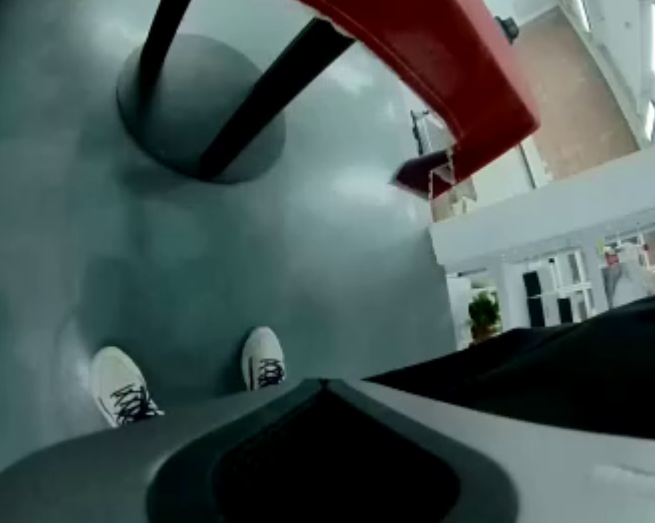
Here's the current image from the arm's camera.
[request] If I'm looking through this camera, how far away is point column 365, row 133 (inches)?
[reply] ~52 inches
[request] Find the floor. Give the pixel, then the depth in inches.
[reply] column 77, row 215, 21 inches
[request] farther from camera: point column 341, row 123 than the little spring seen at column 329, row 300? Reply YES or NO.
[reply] not in view
[request] What is the distance between point column 267, row 285 and point column 259, row 149, measured point to point (inches)?
[reply] ~17 inches
